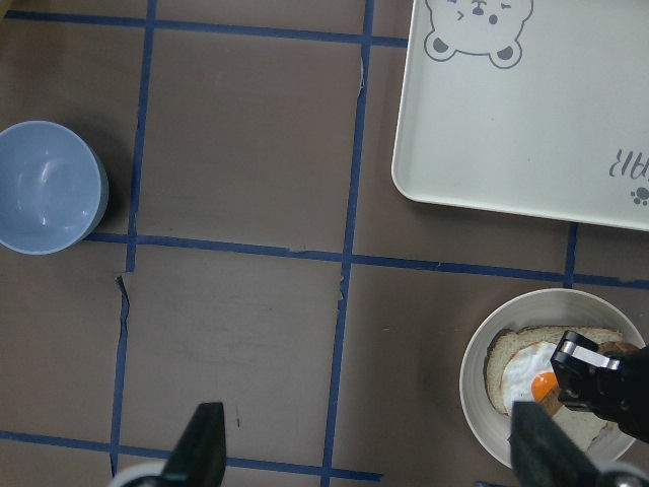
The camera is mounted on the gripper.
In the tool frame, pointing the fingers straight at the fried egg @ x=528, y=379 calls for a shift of 193 mm right and 118 mm down.
